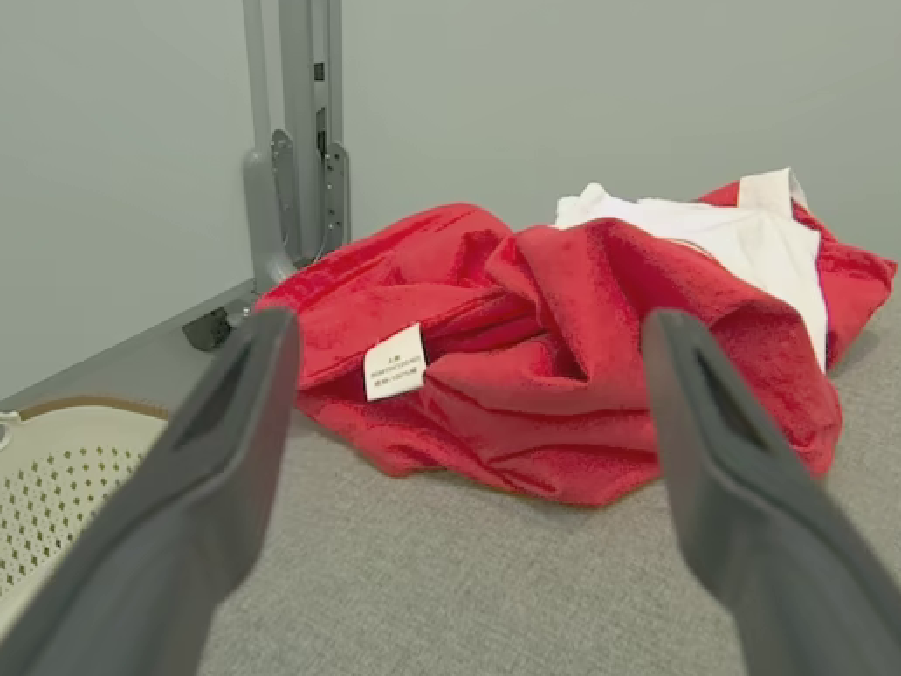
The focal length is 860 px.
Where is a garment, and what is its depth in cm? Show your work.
Position in the image: (528, 299)
Opposite edges: (537, 496), (562, 230)
Span in the image = sqrt((562 - 537)^2 + (496 - 230)^2) = 267 px
Real span ≈ 9.9 cm
Depth = focal length * real span / span in the image = 860 * 9.9 / 267 = 31.9 cm
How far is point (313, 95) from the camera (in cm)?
112.0
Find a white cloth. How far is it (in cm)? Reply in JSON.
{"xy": [753, 234], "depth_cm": 40.2}
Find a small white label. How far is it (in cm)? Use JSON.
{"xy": [397, 357], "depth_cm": 35.5}
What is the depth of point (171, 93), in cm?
92.5
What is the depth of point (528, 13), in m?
0.917
